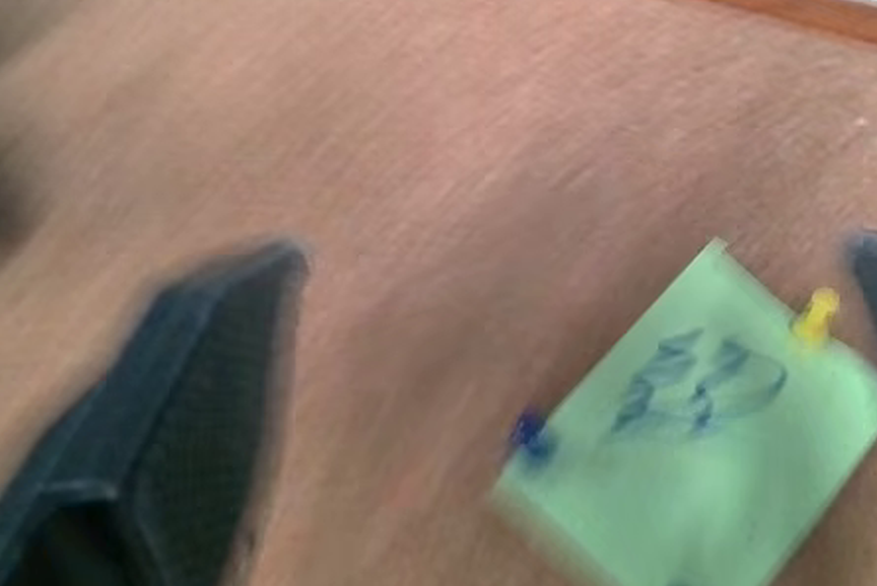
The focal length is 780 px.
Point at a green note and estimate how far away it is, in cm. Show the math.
Pixel: (714, 435)
Endpoints: (595, 366), (803, 536)
Size in the image = √((803 - 595)² + (536 - 366)²) = 269 px
Actual size ≈ 5.3 cm
Depth = focal length × actual size / size in the image = 780 × 5.3 / 269 = 15.4 cm
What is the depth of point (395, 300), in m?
0.194
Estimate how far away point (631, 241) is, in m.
0.200
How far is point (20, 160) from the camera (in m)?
0.237
